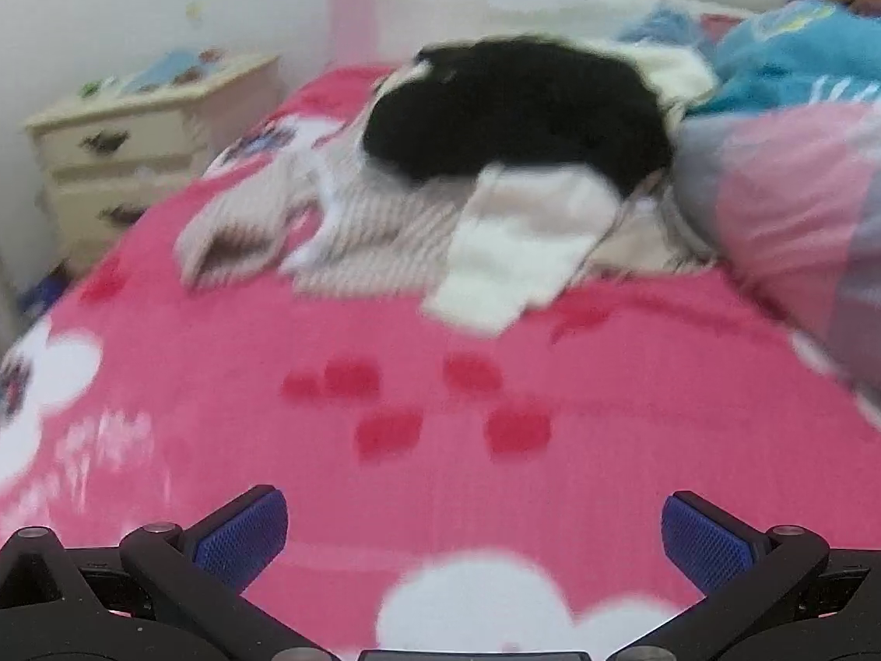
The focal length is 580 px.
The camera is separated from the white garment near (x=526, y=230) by 52 centimeters.
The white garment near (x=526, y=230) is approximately 12 centimeters in width.
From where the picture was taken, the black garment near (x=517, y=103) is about 52 centimeters away.
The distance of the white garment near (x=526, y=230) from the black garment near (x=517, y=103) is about 13 centimeters.
